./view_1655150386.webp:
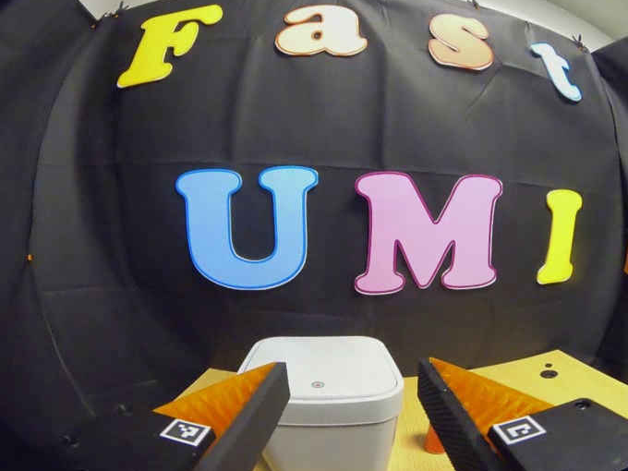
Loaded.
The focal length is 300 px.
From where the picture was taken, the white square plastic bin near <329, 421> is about 274 mm away.
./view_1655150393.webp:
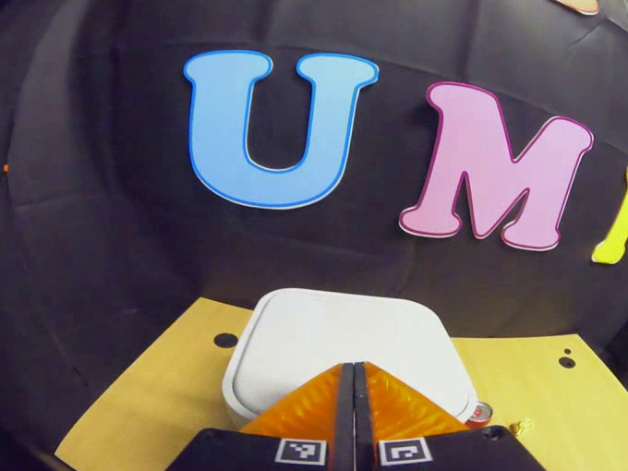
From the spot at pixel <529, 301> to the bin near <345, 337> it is 582 mm.
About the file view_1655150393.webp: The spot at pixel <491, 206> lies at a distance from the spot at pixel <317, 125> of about 348 mm.
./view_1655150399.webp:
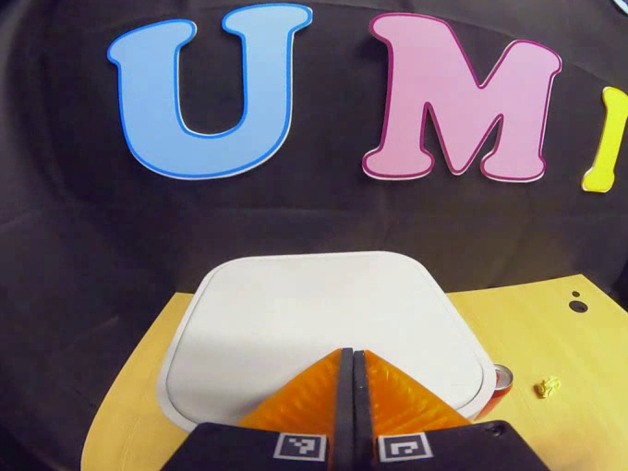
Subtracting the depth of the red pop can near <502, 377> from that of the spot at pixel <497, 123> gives 89 mm.
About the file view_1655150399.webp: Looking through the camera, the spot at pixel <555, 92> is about 337 mm away.
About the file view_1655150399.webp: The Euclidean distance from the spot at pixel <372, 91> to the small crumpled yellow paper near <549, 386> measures 641 mm.
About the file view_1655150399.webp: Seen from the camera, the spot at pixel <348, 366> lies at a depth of 128 mm.
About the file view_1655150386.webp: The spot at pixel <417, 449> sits 427 mm from the camera.
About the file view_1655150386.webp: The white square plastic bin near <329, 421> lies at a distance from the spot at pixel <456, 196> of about 577 mm.
